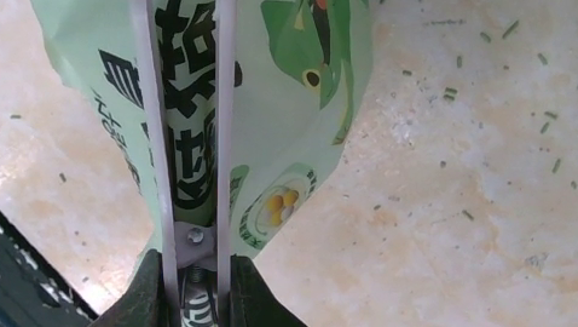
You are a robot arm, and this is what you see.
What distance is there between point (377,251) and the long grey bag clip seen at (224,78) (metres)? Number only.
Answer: 0.223
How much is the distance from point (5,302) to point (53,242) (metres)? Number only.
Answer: 0.074
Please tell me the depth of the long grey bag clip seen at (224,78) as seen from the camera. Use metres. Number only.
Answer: 0.113
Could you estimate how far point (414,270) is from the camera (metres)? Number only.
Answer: 0.319
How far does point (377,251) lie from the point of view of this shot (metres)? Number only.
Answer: 0.315
